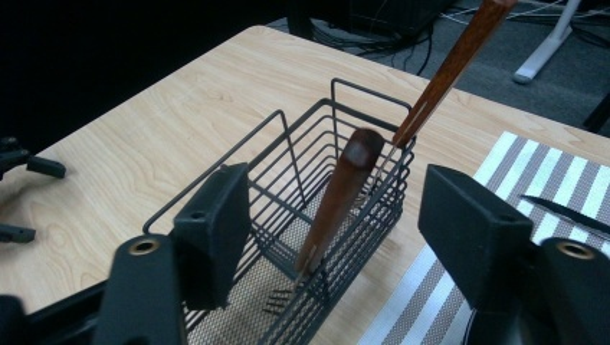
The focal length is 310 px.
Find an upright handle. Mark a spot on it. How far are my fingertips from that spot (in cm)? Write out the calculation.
Where the fingertips would meet: at (329, 190), depth ≈ 11.2 cm
Upright handle: at (338, 194), depth ≈ 9.8 cm
Forward = object depth - fingertip depth = 9.8 - 11.2 = -1.4 cm
Right of the fingertips ≈ 0.2 cm
Down from the fingertips ≈ 0.1 cm
Distance = √(forward² + right² + down²) = √((-1.4)² + 0.2² + 0.1²) = 1.4 cm
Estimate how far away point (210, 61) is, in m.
0.57
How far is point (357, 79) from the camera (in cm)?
47.2
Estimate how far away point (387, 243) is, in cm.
29.8
